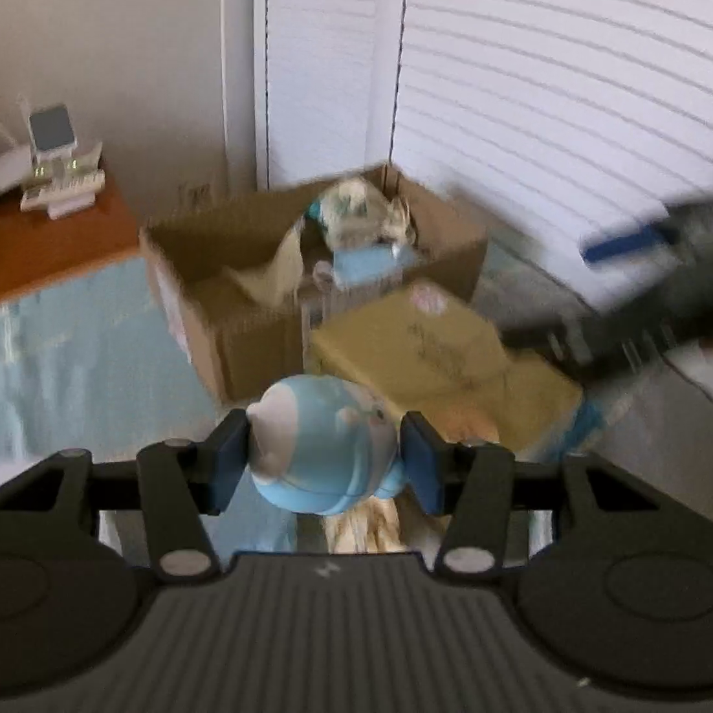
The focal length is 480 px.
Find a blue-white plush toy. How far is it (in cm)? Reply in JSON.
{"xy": [323, 437], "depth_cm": 12.7}
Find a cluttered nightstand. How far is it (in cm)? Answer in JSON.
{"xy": [21, 253], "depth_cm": 54.3}
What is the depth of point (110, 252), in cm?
54.9
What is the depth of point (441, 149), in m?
0.52
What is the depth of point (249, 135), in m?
0.99
